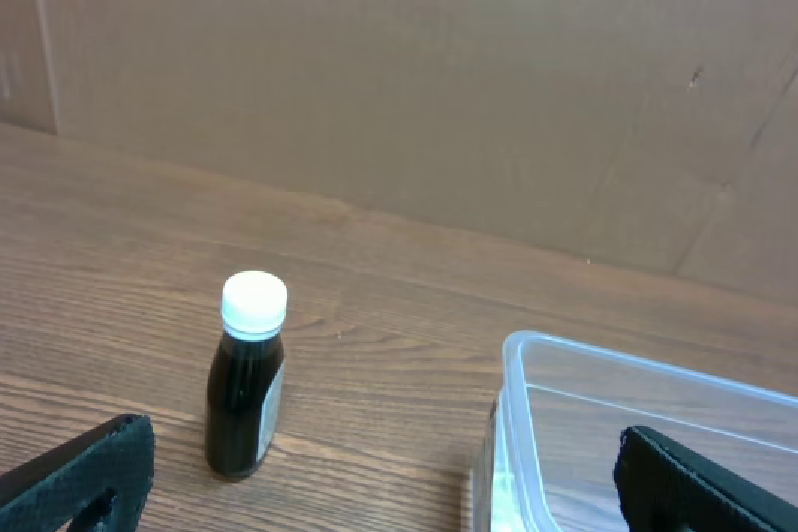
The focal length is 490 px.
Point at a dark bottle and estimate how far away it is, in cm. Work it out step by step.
Position in the image: (243, 394)
Endpoints: (210, 371), (282, 379)
Span in pixels = √((282 - 210)² + (379 - 371)²) = 72 px
True span ≈ 3.4 cm
Depth = focal length · true span / span in pixels = 490 · 3.4 / 72 = 23.1 cm
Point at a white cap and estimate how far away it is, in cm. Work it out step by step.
Position in the image: (253, 291)
Endpoints: (253, 271), (253, 340)
Span in pixels = 340 - 271 = 69 px
True span ≈ 3.3 cm
Depth = focal length · true span / span in pixels = 490 · 3.3 / 69 = 23.4 cm
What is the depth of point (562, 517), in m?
0.286
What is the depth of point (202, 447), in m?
0.275
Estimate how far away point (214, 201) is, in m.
0.539
